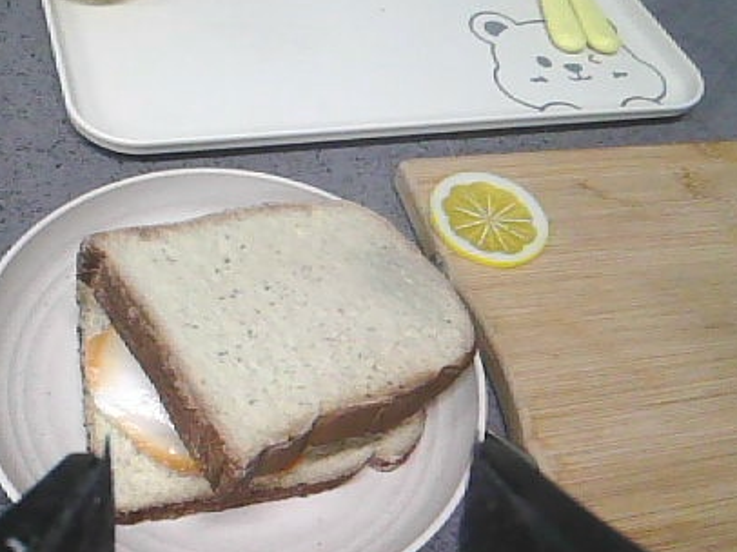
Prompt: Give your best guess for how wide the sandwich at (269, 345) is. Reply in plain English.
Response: 15.3 centimeters, roughly.

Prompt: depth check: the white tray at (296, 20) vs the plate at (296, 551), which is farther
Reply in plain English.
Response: the white tray

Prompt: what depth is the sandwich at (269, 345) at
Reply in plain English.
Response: 31.1 centimeters.

